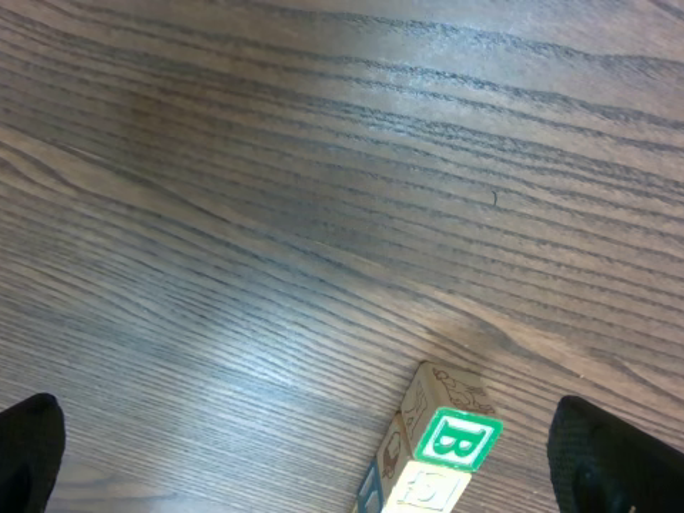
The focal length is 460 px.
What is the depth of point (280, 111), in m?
0.169
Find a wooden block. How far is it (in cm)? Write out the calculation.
Pixel: (445, 408)
Edge pixels: (401, 405), (500, 431)
Apparent size = √((500 − 401)² + (431 − 405)²) = 102 px
True size ≈ 4.4 cm
Depth = focal length × true size ÷ apparent size = 460 × 4.4 ÷ 102 = 19.8 cm
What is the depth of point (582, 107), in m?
0.166
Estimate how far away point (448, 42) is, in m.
0.159
